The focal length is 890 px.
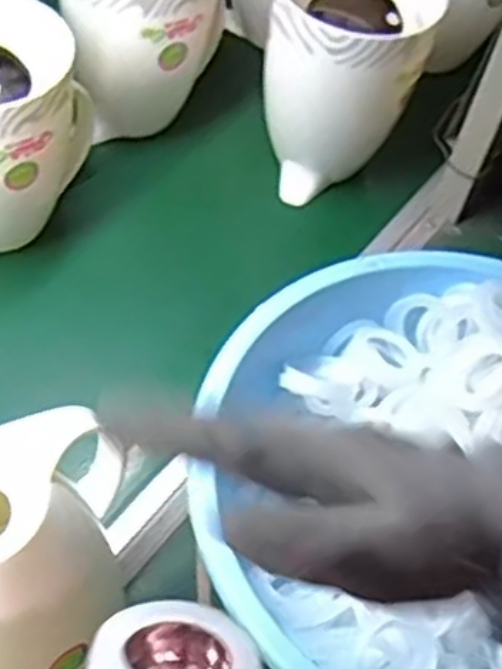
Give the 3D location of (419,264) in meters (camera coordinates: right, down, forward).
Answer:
(0.126, -0.051, 0.695)

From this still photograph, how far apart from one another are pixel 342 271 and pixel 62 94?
0.887 ft

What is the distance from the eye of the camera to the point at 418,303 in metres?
0.71

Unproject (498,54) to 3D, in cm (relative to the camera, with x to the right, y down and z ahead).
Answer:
(20.6, -23.2, 79.4)

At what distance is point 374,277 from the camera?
69.4 centimetres

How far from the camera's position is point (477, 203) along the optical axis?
937mm

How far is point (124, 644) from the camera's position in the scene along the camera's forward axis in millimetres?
291

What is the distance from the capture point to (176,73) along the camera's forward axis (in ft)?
2.88

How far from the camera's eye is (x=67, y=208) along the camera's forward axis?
0.90m

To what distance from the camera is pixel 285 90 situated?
2.807 ft

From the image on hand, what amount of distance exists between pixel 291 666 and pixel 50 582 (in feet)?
0.49

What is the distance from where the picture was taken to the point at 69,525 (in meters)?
0.52

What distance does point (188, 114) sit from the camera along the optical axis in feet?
3.18

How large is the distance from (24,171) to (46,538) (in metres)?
0.37

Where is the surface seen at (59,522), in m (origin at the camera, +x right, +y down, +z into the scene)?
(-0.111, 0.109, 0.500)
